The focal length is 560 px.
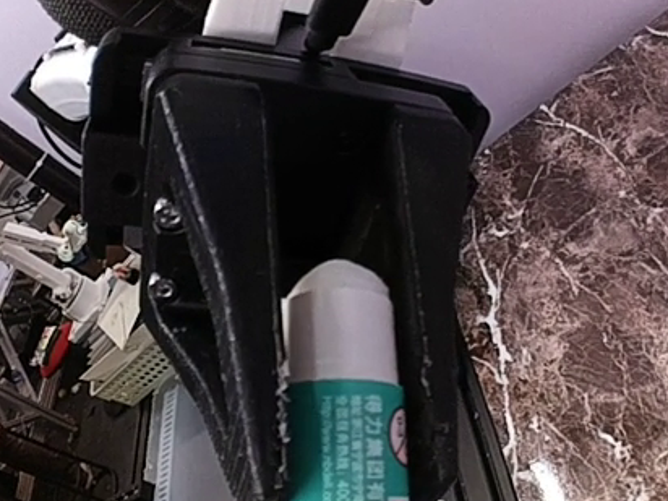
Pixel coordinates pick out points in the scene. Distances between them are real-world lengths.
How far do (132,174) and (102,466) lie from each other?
2910 millimetres

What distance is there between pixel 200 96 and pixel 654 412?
0.366m

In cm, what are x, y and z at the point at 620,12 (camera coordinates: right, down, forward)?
(33.6, -28.3, 55.6)

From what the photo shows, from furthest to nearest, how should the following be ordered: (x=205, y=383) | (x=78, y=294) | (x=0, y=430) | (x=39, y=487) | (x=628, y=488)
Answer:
(x=39, y=487) > (x=0, y=430) > (x=78, y=294) > (x=628, y=488) > (x=205, y=383)

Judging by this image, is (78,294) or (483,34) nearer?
(483,34)

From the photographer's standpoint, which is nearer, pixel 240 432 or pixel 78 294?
pixel 240 432

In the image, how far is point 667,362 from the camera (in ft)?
1.124

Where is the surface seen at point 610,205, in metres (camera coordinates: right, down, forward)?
(0.246, -0.042, 0.454)

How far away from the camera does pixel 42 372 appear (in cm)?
255.3

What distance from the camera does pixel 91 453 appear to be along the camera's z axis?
2.768 m

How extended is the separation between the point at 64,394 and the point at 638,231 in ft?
12.786

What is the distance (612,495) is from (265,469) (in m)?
0.341

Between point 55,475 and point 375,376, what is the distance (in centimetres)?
285.4

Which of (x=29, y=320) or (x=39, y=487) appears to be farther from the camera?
(x=29, y=320)

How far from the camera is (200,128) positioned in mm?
99

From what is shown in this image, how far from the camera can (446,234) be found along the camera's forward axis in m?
0.106

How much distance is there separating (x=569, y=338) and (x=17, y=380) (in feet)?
11.542

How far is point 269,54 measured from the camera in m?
0.123

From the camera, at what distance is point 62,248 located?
1.140 metres

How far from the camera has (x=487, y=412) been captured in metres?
0.433

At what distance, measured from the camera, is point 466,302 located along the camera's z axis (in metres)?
0.518

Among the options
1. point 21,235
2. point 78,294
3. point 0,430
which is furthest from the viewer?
point 0,430

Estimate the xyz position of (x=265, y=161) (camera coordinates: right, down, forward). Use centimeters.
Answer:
(-1.2, -1.6, 9.9)
